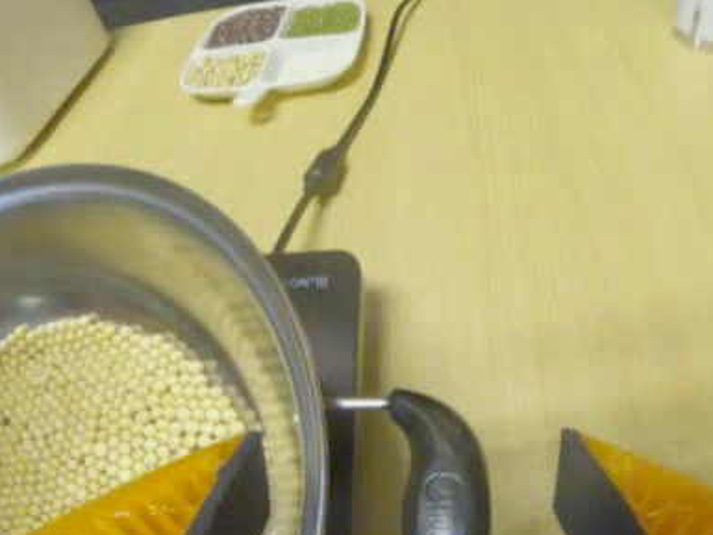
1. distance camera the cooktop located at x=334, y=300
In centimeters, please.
28
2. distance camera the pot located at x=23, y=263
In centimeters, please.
26
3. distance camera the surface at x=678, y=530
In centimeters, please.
10
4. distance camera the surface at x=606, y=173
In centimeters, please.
36
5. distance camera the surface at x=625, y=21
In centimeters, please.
47
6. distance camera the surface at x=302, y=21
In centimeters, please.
52
